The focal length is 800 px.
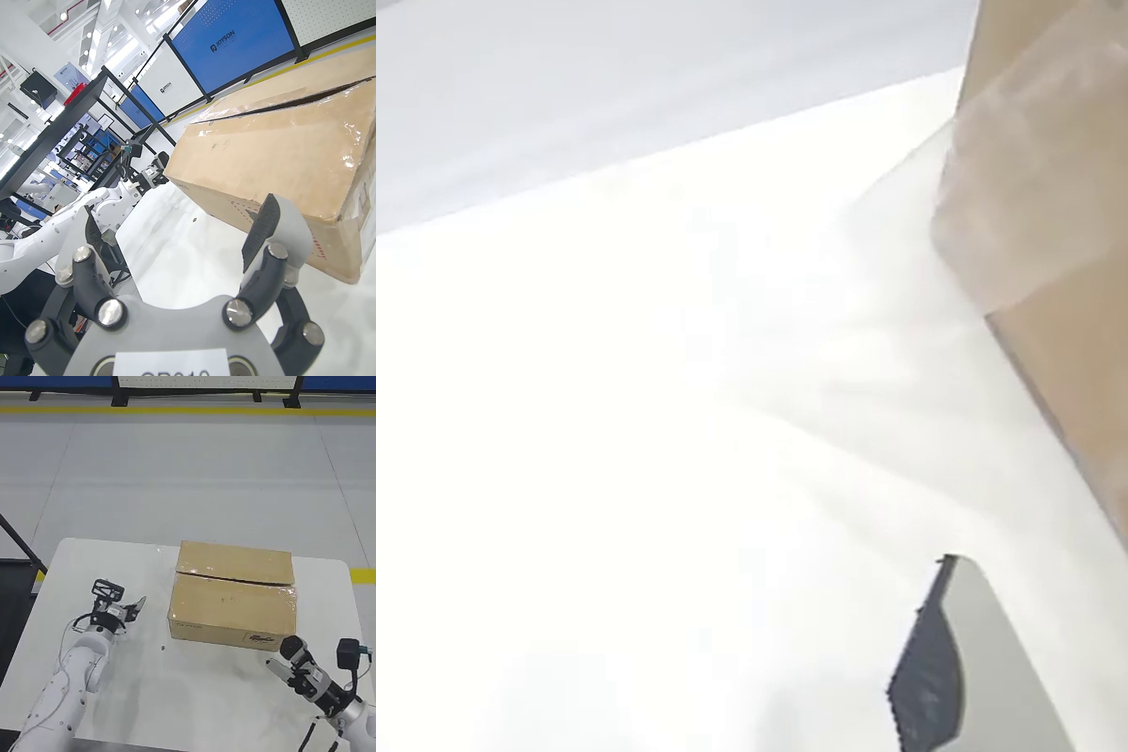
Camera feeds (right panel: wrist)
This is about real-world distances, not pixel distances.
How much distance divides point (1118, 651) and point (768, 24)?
1.532 m

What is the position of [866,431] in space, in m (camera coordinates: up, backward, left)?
(-0.018, -0.259, -0.034)

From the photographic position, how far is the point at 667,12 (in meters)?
1.625

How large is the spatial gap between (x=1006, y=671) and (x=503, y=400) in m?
0.202

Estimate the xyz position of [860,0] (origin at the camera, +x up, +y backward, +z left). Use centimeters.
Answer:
(65.7, -161.2, -17.8)

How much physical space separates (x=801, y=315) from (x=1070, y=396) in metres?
0.088

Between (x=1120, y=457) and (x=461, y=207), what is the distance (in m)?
1.236

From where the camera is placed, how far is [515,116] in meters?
1.438

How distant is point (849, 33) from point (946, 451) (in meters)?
1.430

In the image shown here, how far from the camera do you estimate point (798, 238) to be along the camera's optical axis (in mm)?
315

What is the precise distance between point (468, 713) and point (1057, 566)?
163mm

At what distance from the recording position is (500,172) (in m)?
1.341

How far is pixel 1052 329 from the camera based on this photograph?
0.801 feet

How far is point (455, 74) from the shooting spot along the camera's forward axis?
153.7cm

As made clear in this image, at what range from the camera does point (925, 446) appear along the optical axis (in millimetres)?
255

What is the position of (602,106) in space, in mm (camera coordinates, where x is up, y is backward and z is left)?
(465, -1443, 257)

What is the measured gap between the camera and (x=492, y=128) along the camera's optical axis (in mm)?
1418

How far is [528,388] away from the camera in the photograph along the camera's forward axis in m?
0.271
